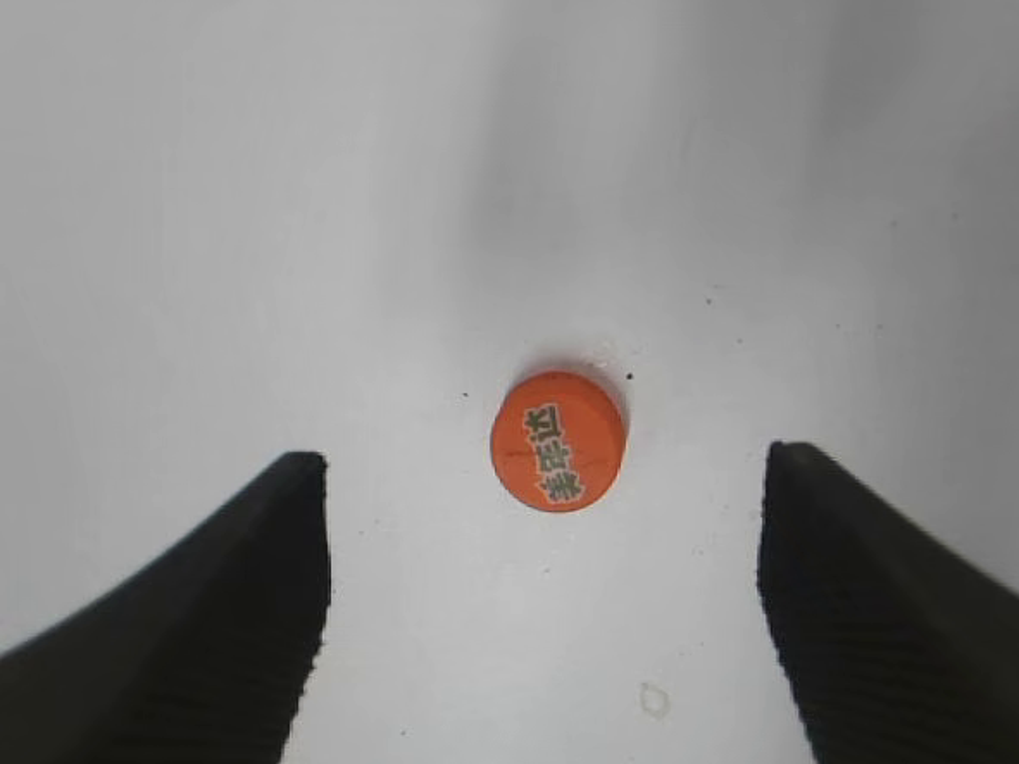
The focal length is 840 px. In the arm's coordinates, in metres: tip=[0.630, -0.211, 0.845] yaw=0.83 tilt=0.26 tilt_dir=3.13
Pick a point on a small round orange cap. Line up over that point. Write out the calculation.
Small round orange cap: at (557, 438)
Going straight down, the gripper lands at: (591, 386)
Offset right in the image ≈ -0.006 m
Offset up in the image ≈ -0.011 m
Image right, in the arm's axes = (cos(yaw), sin(yaw)) = (cos(0.83), sin(0.83)) = (0.675, 0.738)
Image up, in the arm's axes = (-sin(yaw), cos(yaw)) = (-0.738, 0.675)
Move = offset right × image right + offset up × image up = -0.006 × (0.675, 0.738) + (-0.011) × (-0.738, 0.675) = (0.004, -0.012) m
New position = tip + move = (0.630, -0.211) + (0.004, -0.012) = (0.634, -0.223) m
Distance to move = √(0.004² + (-0.012)²) = 0.013 m
Lined up to begin with (within 0.02 m)? 0.013 < 0.02, so yes
